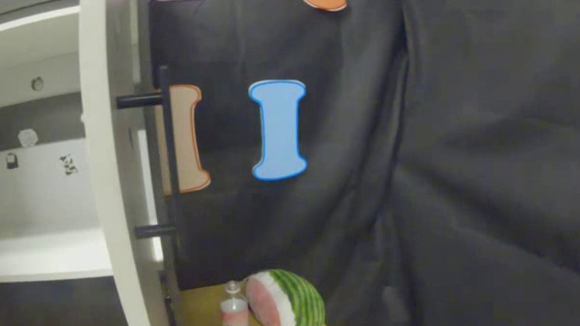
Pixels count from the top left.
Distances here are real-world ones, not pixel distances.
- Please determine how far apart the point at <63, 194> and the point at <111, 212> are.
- 49.3 cm
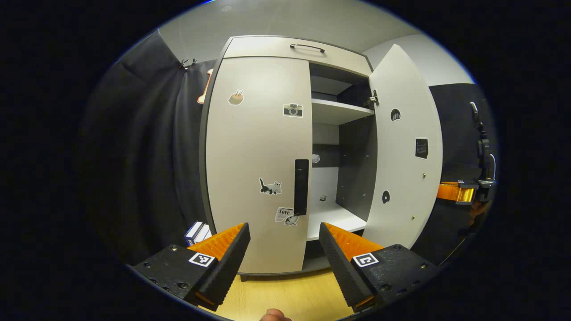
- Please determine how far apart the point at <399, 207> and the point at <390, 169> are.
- 12.6 cm
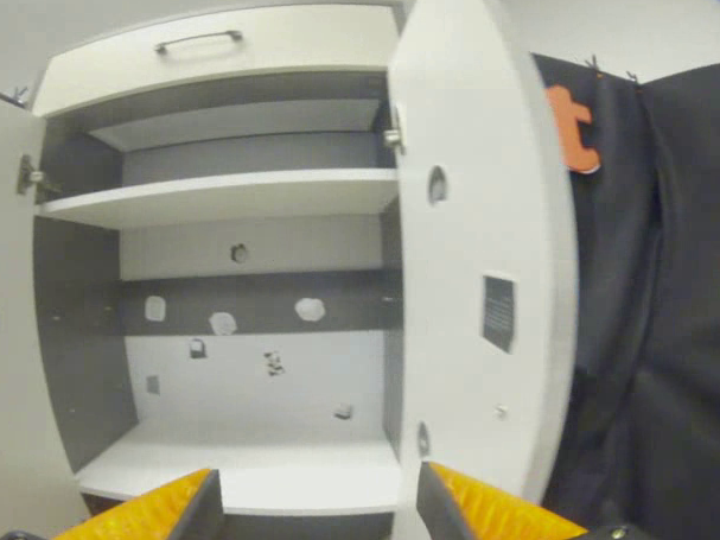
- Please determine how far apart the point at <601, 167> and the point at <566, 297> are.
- 80.9 cm
